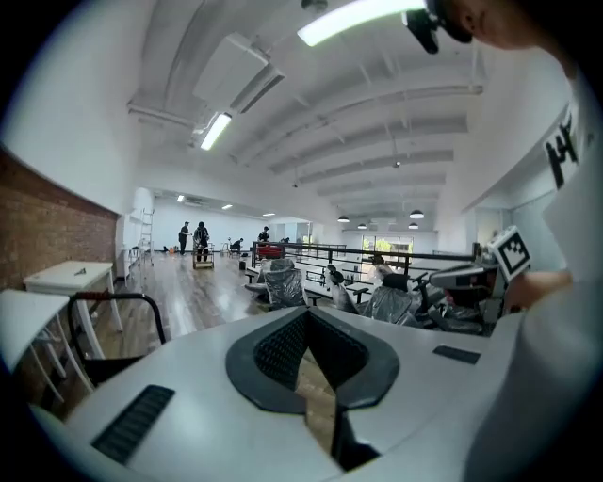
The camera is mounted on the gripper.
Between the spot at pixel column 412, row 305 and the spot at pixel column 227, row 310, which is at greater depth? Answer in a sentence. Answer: That would be the spot at pixel column 227, row 310.
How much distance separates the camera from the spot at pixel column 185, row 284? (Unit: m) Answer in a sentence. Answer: I'd estimate 2.47 metres.
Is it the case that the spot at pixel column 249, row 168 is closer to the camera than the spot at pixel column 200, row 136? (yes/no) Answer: No.
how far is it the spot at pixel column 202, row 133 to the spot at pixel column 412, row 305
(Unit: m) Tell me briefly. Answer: 3.90 metres
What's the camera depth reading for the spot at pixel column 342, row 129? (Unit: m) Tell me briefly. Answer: 2.62 metres or so.
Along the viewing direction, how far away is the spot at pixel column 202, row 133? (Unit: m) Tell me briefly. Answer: Roughly 1.93 metres from the viewpoint.
